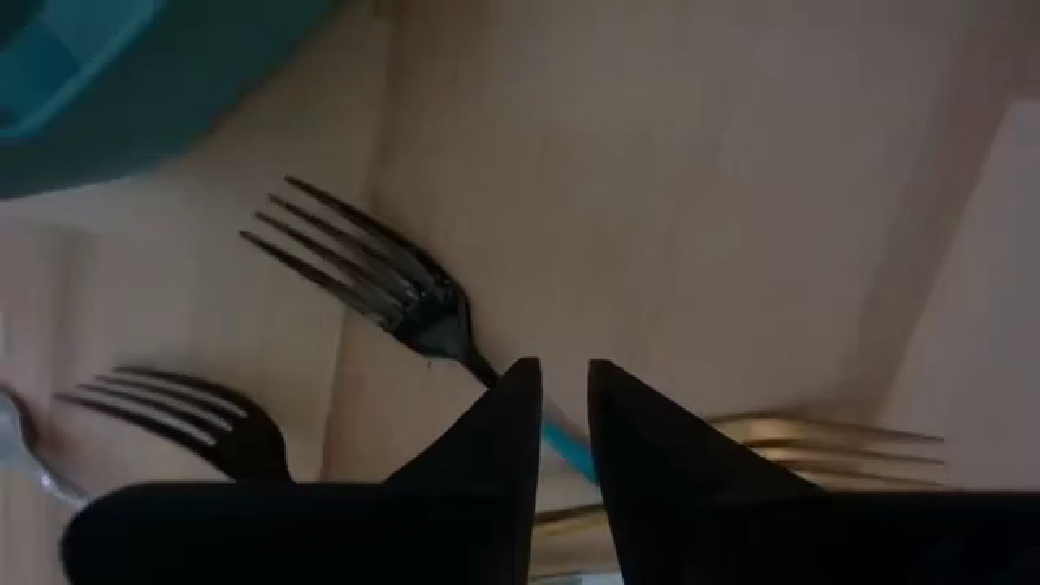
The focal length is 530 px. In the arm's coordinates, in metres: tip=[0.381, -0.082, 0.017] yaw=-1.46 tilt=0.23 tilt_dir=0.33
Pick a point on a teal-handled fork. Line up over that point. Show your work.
Teal-handled fork: pixel (366, 280)
Spot straight below the gripper: (568, 360)
Error right in the image ≈ -0.051 m
Error up in the image ≈ 0.021 m
Image right, in the arm's axes = (cos(yaw), sin(yaw)) = (cos(-1.46), sin(-1.46)) = (0.111, -0.994)
Image up, in the arm's axes = (-sin(yaw), cos(yaw)) = (0.994, 0.111)
Move = error right * image right + error up * image up = -0.051 * (0.111, -0.994) + 0.021 * (0.994, 0.111) = (0.015, 0.053) m
New position = tip + move = (0.381, -0.082) + (0.015, 0.053) = (0.396, -0.029) m
Distance to move = sqrt(0.015^2 + 0.053^2) = 0.055 m
Lined up before the move (within 0.02 m)? 0.055 >= 0.02, so no
